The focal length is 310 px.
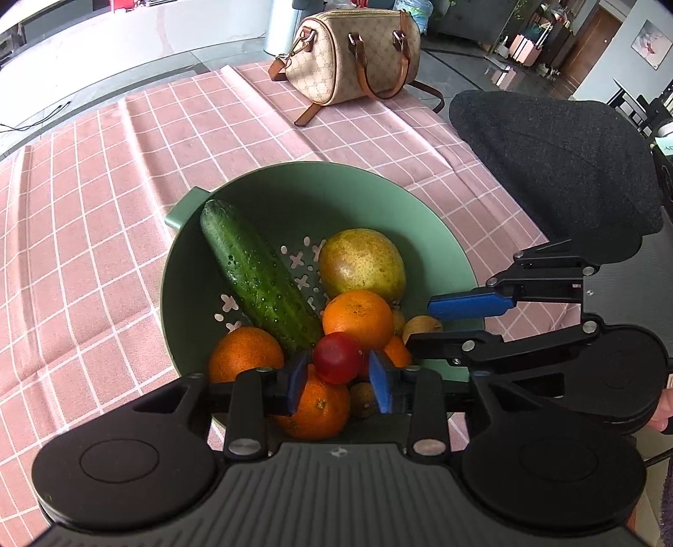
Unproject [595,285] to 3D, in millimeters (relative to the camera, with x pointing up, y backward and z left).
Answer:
(-2, -116, -126)

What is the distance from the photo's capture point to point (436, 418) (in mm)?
70

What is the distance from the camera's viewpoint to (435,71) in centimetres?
160.1

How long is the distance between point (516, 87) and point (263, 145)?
2.950 m

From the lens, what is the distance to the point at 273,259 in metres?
0.182

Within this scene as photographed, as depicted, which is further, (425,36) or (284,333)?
(425,36)

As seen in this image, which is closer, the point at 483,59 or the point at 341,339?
the point at 341,339

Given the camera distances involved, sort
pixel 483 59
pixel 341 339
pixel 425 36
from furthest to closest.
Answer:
pixel 483 59 > pixel 425 36 > pixel 341 339

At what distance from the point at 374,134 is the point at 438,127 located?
5.14 inches

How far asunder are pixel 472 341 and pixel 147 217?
277 millimetres

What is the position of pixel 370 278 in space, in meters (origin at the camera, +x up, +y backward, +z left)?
(0.002, -0.204, -0.021)

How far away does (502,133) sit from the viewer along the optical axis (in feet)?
1.214

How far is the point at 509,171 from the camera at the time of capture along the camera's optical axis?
381 millimetres

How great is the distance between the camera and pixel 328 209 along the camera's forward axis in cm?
24.2

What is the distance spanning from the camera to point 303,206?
0.236m

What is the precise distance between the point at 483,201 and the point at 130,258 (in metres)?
0.401

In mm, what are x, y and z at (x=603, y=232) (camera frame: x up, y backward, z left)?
(29, -136, -159)

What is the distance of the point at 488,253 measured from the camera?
0.327 meters

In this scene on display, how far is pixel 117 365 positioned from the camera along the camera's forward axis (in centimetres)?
18.5

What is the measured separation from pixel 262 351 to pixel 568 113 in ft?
1.426

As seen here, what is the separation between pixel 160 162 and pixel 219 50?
1.383 m

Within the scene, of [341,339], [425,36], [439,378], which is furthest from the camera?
[425,36]

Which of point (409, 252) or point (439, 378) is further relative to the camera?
point (409, 252)
